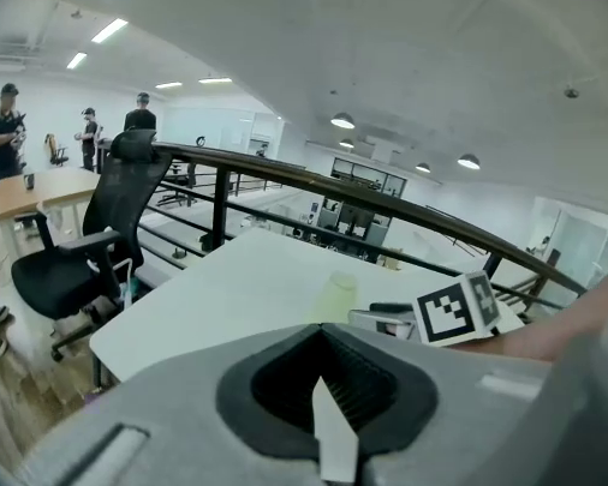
the surface at (422, 89) camera range:
8.5ft.
est. distance the surface at (225, 168) to the surface at (422, 89):
14.3ft.
range to the surface at (391, 93):
10.1ft.
the surface at (225, 168) camera depth:
2.6ft.
the surface at (219, 306) z distance from camera:
1.1ft.
camera range to the surface at (251, 77):
7.7ft.
